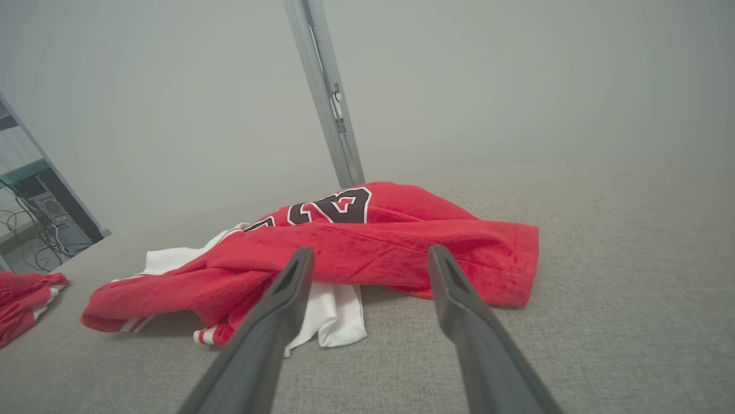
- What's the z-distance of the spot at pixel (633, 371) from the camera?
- 0.148 m
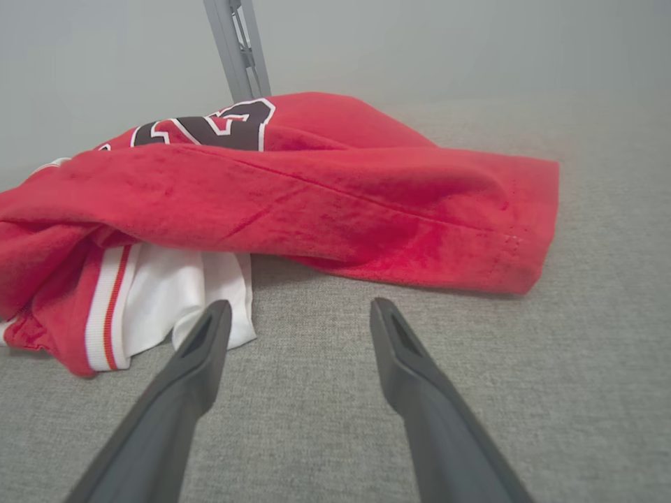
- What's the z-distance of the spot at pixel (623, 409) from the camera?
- 0.113 m
